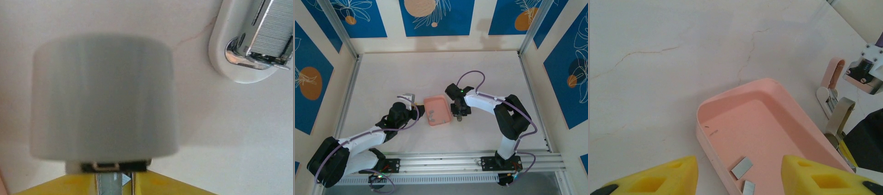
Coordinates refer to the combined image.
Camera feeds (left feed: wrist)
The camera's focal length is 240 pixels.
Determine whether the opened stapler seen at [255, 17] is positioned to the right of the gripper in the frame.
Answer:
Yes.
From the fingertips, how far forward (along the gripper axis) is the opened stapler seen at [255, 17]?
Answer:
Along the gripper's pointing direction, the opened stapler seen at [255, 17] lies ahead of the fingertips by 1.1 cm.
